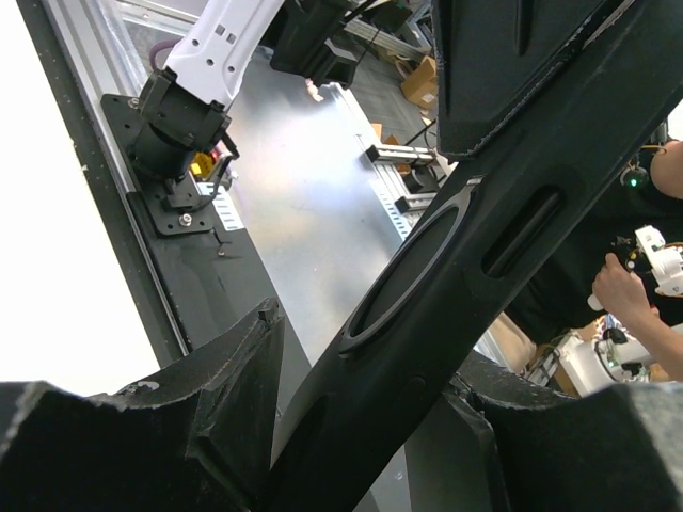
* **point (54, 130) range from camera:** 42 cm
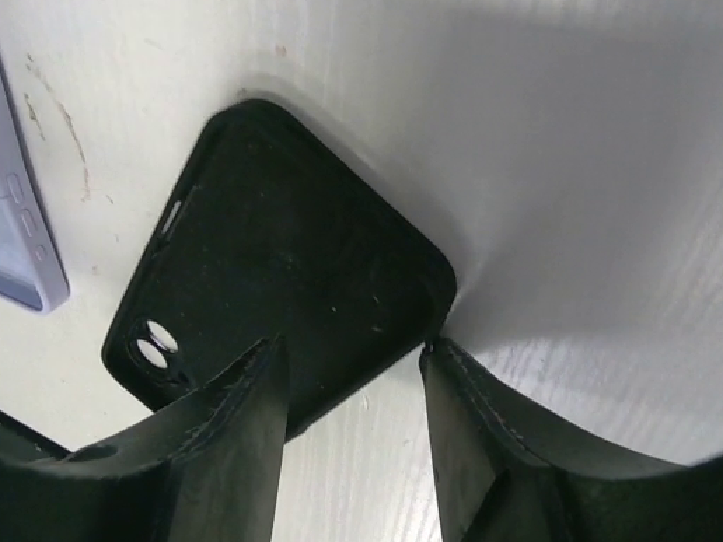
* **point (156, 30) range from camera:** 13 cm
